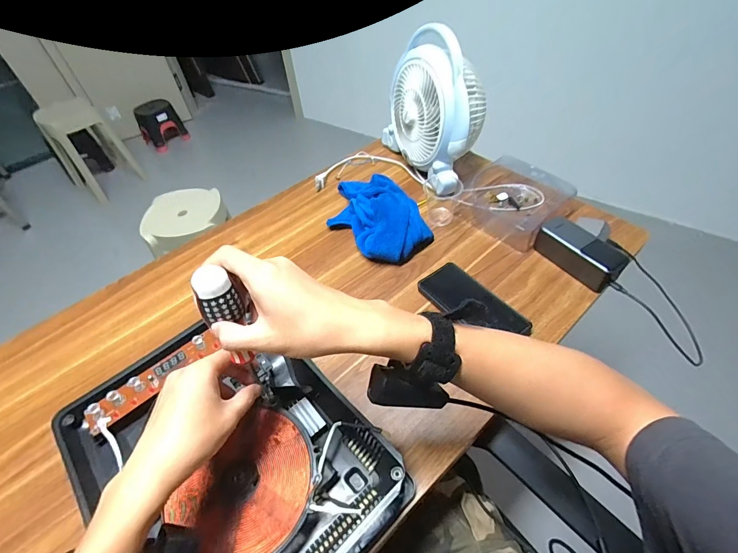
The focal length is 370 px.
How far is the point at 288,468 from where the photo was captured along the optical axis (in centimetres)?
39.1

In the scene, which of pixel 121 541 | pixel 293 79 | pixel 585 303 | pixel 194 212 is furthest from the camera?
pixel 293 79

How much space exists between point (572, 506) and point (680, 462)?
264 millimetres

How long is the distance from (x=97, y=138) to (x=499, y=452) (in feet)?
8.521

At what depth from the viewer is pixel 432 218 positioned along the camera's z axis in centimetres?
71.6

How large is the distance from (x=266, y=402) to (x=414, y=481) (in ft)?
0.636

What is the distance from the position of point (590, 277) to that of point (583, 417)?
0.344 m

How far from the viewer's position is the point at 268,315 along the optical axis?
0.940 ft

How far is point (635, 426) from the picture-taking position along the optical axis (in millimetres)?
283

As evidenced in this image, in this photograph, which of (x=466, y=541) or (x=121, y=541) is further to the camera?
(x=466, y=541)

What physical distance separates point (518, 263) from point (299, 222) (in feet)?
1.356

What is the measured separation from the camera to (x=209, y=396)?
328mm

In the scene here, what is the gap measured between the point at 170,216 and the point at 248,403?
107.2 centimetres

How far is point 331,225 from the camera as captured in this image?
2.349 ft

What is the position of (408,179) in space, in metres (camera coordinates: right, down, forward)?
(0.087, -0.211, 0.807)

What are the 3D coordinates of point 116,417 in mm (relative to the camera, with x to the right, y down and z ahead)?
(-301, 168, 442)

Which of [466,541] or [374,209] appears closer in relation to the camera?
[466,541]

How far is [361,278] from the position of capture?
0.622 meters

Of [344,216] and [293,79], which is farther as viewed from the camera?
[293,79]

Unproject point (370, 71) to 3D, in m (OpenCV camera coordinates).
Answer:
(0.008, -1.175, 2.117)

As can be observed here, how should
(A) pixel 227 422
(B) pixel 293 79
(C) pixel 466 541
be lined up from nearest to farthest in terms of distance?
(A) pixel 227 422 → (C) pixel 466 541 → (B) pixel 293 79

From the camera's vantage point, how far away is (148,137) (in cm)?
241.7

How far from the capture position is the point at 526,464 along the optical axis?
498 millimetres
